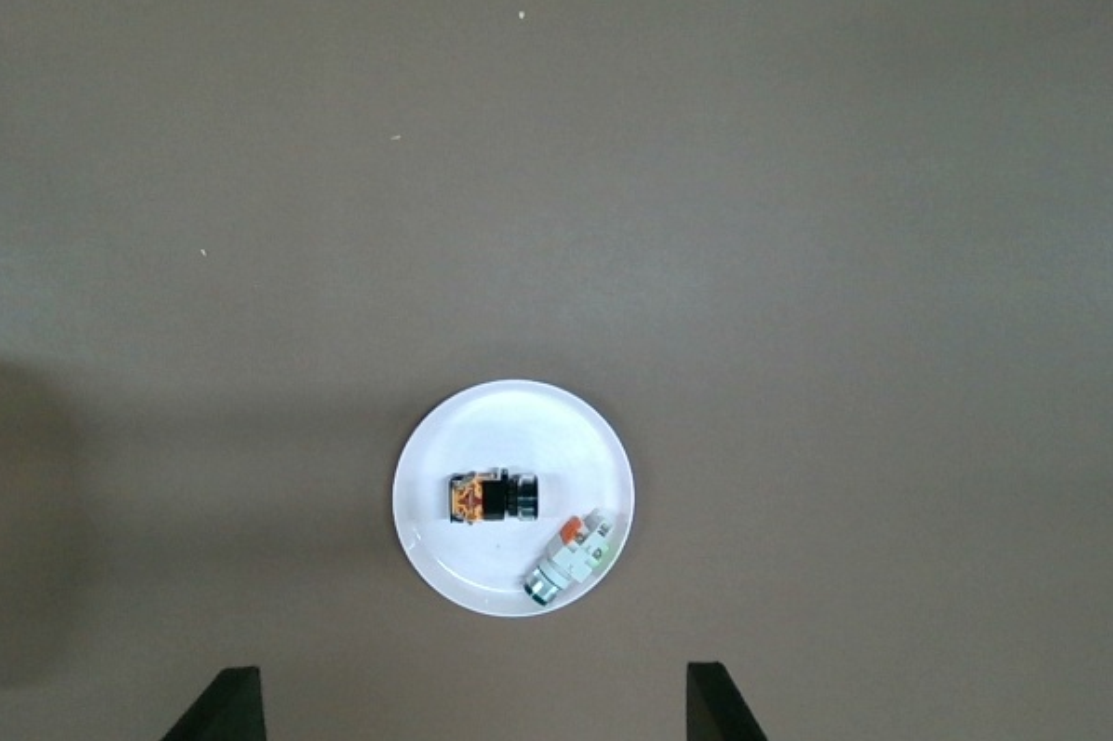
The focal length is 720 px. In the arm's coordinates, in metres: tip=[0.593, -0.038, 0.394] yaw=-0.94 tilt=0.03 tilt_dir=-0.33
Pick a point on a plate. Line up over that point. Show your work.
Plate: pixel (518, 432)
Going straight down, the gripper lands at: (488, 444)
Error right in the image ≈ 0.023 m
Error up in the image ≈ 0.008 m
Image right, in the arm's axes = (cos(yaw), sin(yaw)) = (cos(-0.94), sin(-0.94)) = (0.590, -0.808)
Image up, in the arm's axes = (-sin(yaw), cos(yaw)) = (0.808, 0.590)
Move = error right * image right + error up * image up = 0.023 * (0.590, -0.808) + 0.008 * (0.808, 0.590) = (0.020, -0.014) m
New position = tip + move = (0.593, -0.038) + (0.020, -0.014) = (0.613, -0.052) m
Length of the move = sqrt(0.020^2 + (-0.014)^2) = 0.024 m
Lined up already (within 0.02 m)? 0.024 >= 0.02, so no
